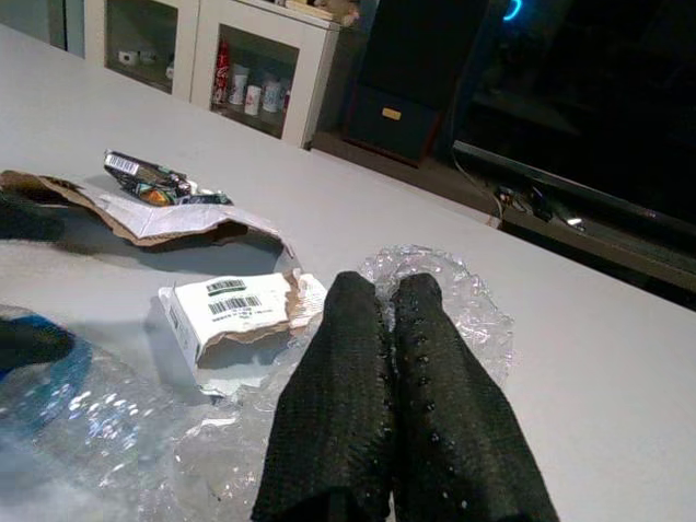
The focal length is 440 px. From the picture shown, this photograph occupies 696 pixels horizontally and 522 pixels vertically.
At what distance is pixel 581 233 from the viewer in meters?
1.063

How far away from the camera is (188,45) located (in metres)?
1.177

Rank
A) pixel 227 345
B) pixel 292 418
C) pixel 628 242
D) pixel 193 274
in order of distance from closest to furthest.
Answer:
pixel 292 418 → pixel 227 345 → pixel 193 274 → pixel 628 242

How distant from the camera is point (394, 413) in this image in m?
0.062

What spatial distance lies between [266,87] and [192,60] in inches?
8.13

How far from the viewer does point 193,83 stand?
1215 millimetres

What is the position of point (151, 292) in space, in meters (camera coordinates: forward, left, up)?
(0.312, 0.139, -0.022)

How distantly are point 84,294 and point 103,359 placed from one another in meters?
0.103

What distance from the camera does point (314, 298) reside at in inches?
11.94

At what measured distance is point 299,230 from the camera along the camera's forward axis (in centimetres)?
45.3

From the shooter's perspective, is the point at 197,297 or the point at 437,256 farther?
the point at 197,297

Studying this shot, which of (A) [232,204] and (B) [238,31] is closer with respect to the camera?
(A) [232,204]

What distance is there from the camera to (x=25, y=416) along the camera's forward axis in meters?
0.186

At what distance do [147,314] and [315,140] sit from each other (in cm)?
96.6

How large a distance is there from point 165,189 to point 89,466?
0.281 meters

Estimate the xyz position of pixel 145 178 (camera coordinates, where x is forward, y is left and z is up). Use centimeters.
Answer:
(41.5, 19.1, 7.7)

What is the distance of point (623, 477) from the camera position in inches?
11.06
